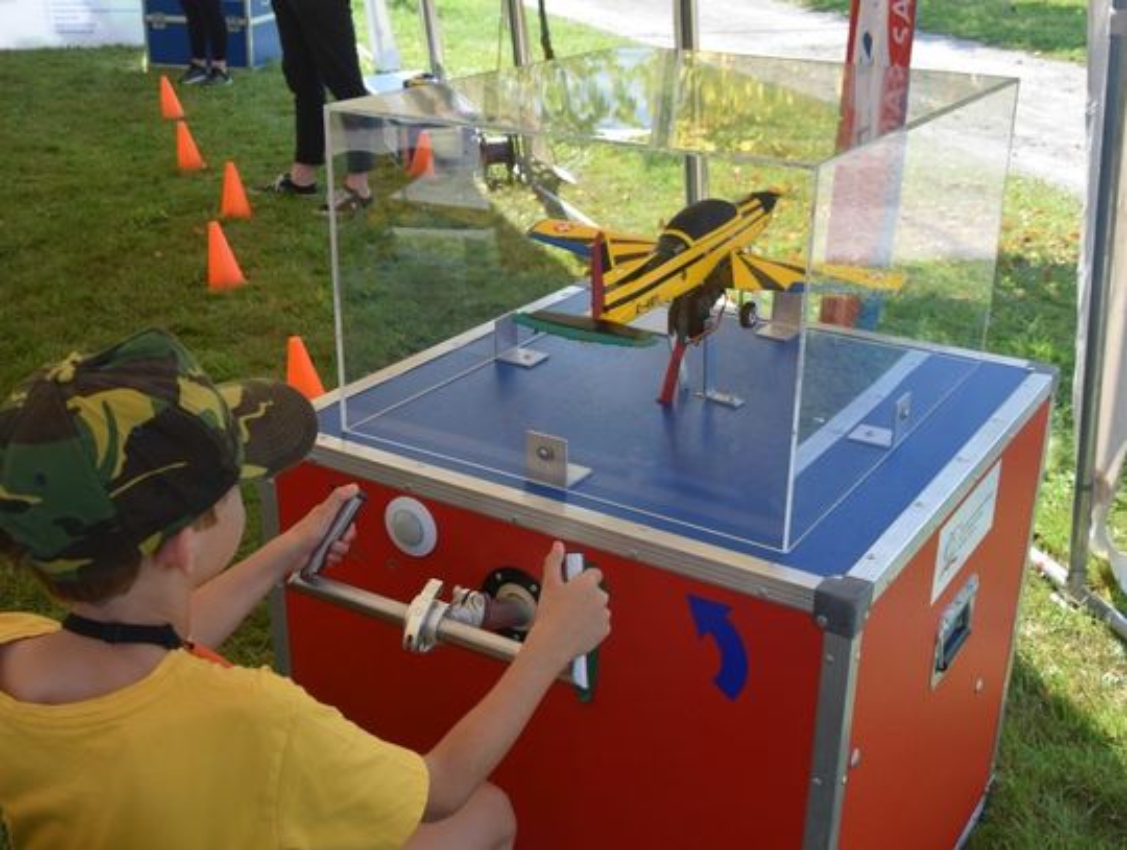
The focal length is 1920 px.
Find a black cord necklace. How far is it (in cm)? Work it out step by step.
Pixel: (124, 631)
Opposite edges: (63, 623), (182, 640)
Size in pixels = sqrt((182 - 63)^2 + (640 - 623)^2) = 120 px
Real size ≈ 12.9 cm
Distance = focal length * real size / size in pixels = 1920 * 12.9 / 120 = 206.4 cm
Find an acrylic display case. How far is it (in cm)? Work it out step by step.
Pixel: (631, 180)
Opposite edges: (337, 274), (988, 274)
Size in pixels = 988 - 337 = 651 px
Real size ≈ 90.9 cm
Distance = focal length * real size / size in pixels = 1920 * 90.9 / 651 = 268.1 cm
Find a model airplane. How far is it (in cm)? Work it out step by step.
Pixel: (675, 274)
Opposite edges: (516, 316), (896, 278)
Size in pixels = sqrt((896 - 516)^2 + (316 - 278)^2) = 382 px
Real size ≈ 50.5 cm
Distance = focal length * real size / size in pixels = 1920 * 50.5 / 382 = 253.8 cm
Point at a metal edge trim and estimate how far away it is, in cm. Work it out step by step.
Pixel: (572, 523)
Opposite edges: (318, 447), (810, 594)
Size in pixels = sqrt((810 - 318)^2 + (594 - 447)^2) = 513 px
Real size ≈ 64.0 cm
Distance = focal length * real size / size in pixels = 1920 * 64.0 / 513 = 239.5 cm
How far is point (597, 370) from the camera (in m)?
2.831
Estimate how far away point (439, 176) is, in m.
2.693
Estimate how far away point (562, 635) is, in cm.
228.0
